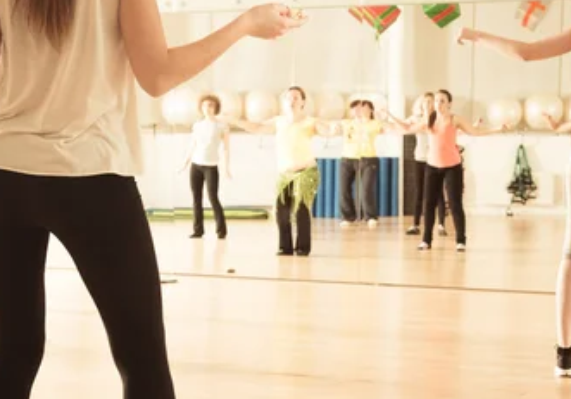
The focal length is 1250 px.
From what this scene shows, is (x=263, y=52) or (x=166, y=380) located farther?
(x=263, y=52)

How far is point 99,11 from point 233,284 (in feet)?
19.6

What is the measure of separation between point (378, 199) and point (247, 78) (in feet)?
4.26

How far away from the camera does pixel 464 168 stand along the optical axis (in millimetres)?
9289

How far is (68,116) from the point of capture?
230cm

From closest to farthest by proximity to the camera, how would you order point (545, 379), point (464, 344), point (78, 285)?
point (545, 379) → point (464, 344) → point (78, 285)

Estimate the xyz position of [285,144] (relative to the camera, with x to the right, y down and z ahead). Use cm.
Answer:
(0, -40, 912)

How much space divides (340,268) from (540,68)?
195cm

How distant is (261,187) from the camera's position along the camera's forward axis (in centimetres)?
933

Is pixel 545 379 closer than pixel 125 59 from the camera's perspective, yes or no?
No

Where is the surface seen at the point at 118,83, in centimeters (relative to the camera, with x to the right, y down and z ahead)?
(-31, -22, 237)

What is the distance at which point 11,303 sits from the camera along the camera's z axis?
236 cm

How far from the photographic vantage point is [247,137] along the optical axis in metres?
9.27

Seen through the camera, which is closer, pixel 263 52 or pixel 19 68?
pixel 19 68

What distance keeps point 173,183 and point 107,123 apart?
7208 millimetres

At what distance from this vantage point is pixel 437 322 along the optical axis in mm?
6286

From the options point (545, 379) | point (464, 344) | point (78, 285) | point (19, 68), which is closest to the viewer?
point (19, 68)

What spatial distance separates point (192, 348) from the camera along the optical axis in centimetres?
545

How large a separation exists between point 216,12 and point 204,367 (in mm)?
4647

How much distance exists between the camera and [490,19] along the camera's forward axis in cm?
814

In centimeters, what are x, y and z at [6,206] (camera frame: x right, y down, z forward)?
(-50, 1, 230)

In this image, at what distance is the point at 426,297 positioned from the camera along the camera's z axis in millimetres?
7410

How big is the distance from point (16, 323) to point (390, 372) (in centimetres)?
262
